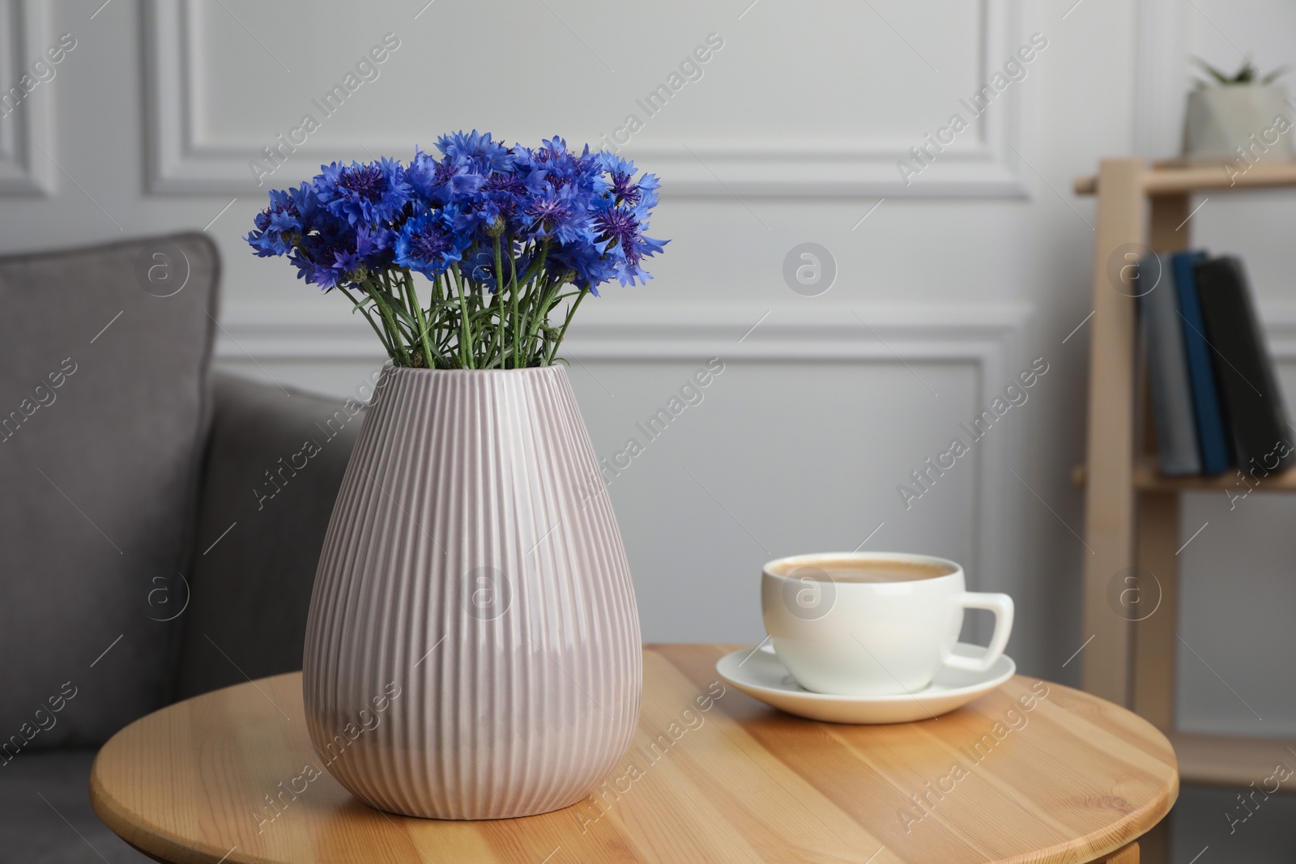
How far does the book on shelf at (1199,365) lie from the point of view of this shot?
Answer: The book on shelf at (1199,365) is at a depth of 1.38 m.
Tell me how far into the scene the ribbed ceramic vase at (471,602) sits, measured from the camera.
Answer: Looking through the camera, the ribbed ceramic vase at (471,602) is about 0.74 m away.
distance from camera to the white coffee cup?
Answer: Measured from the camera, the white coffee cup is 0.87 m away.
